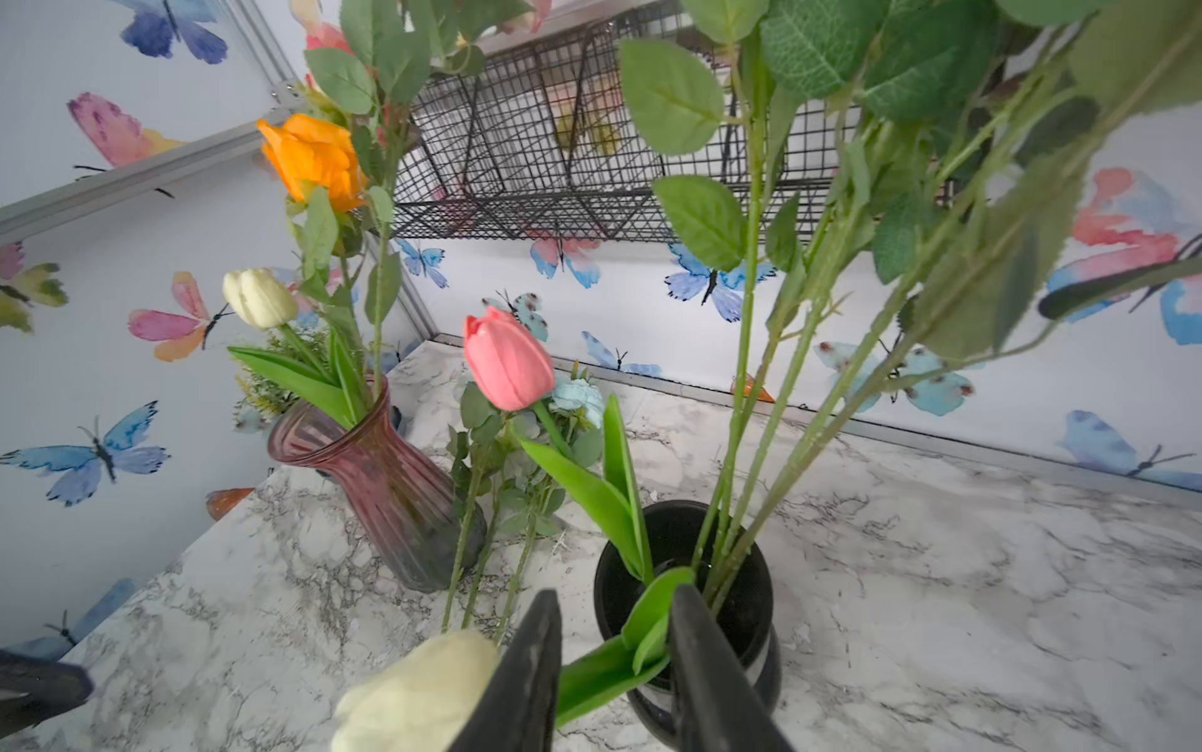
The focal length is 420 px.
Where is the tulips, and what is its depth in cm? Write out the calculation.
Position in the image: (508, 358)
Edges: (479, 316), (534, 402)
Span in pixels = √((534 - 479)² + (402 - 316)²) = 102 px
True span ≈ 4.3 cm
Depth = focal length × true span / span in pixels = 420 × 4.3 / 102 = 17.7 cm
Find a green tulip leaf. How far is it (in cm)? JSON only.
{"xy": [643, 626], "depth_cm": 16.0}
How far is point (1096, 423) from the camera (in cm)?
36.6
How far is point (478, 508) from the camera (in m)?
0.48
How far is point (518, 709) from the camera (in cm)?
6.3
